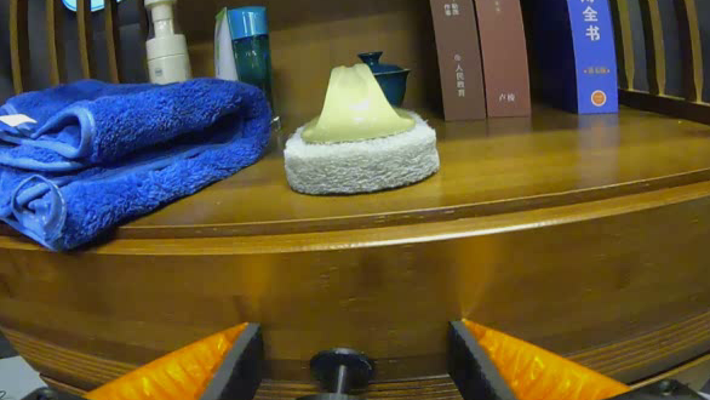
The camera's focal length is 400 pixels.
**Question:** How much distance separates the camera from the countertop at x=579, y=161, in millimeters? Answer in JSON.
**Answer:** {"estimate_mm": 166}

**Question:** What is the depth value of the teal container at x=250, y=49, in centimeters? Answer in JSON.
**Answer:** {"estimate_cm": 33.0}

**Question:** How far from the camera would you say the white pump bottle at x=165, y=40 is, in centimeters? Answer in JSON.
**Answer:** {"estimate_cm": 33.0}

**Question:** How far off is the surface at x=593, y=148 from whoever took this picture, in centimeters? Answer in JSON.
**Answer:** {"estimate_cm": 18.4}

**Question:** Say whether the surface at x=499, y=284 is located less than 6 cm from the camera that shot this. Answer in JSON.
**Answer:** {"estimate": false}

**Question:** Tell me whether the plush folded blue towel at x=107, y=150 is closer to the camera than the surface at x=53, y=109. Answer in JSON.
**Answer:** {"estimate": true}

